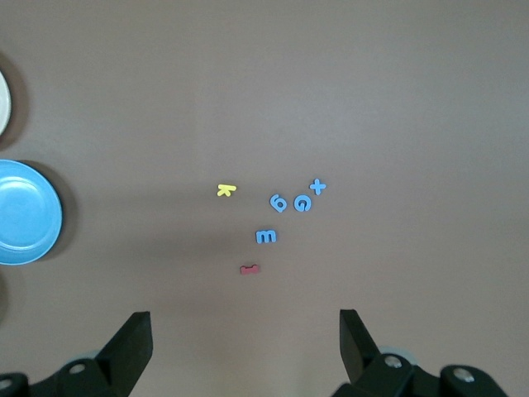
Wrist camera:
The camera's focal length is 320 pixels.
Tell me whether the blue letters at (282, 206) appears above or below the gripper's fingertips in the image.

above

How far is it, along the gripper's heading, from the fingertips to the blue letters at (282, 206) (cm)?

44.1

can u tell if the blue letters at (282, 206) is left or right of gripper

right

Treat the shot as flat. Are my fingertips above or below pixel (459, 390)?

above

